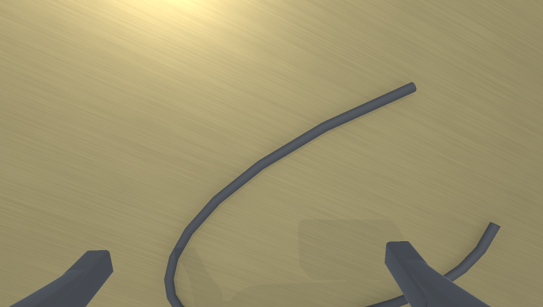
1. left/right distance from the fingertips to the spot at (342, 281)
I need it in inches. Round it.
right: 2 inches
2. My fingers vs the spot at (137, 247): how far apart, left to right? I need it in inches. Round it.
left: 3 inches
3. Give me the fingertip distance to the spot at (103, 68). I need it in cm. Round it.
13 centimeters
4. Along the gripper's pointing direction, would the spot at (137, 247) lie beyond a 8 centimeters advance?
nope
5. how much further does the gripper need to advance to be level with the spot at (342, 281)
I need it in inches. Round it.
3 inches
